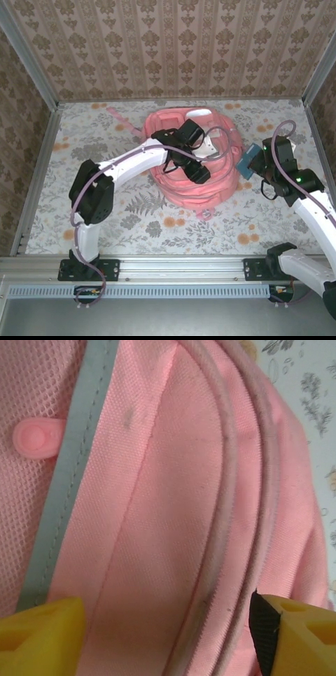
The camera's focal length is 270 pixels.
(1) Robot self-check: advance 5 centimetres in gripper direction; still short of the backpack located at [169, 480]? True or false?
Solution: false
(2) left/right + up/down from the tool axis to the backpack located at [169, 480]
Use a full sentence.
Solution: In the wrist camera view, aligning the jaws with the backpack located at [169, 480] takes a move of 0.0 centimetres to the left and 4.0 centimetres up.
